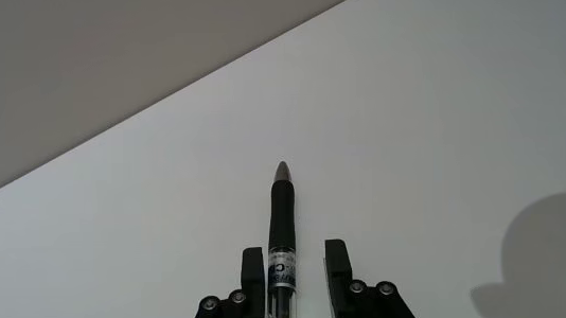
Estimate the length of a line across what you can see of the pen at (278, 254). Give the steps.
Real size ≈ 1.1 cm
Endpoints: (268, 254), (295, 254)
Size in pixels = 295 - 268 = 27 px
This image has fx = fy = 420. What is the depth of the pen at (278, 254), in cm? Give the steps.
Distance = focal length × real size / size in pixels = 420 × 1.1 / 27 = 17.1 cm
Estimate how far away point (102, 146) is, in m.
0.242
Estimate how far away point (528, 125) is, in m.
0.239
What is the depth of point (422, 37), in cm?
30.2
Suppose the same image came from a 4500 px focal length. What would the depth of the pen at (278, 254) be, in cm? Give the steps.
Distance = focal length × real size / size in pixels = 4500 × 1.1 / 27 = 183.3 cm
